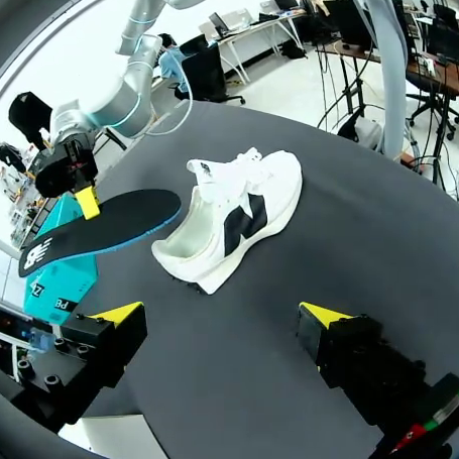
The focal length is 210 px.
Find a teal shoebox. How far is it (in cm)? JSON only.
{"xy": [59, 285], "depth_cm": 46.0}
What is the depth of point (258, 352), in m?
0.259
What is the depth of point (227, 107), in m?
0.678
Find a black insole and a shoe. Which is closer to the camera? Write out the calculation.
Black insole: pixel (133, 215), depth: about 24.6 cm
Shoe: pixel (245, 198), depth: about 31.1 cm
Compare the depths: 24.6 < 31.1
Answer: black insole
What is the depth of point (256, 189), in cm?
32.0
